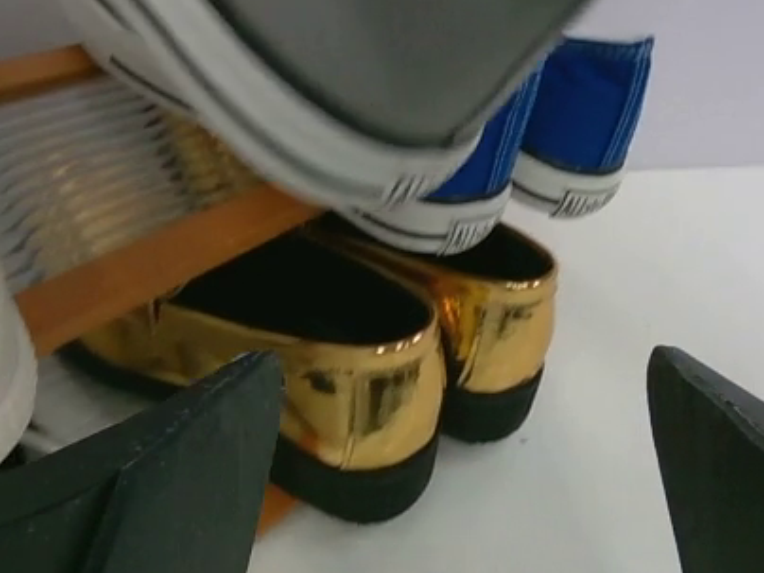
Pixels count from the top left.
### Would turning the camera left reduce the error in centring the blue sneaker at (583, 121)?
no

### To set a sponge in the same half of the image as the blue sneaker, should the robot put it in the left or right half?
right

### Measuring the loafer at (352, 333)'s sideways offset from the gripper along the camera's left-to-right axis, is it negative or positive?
negative

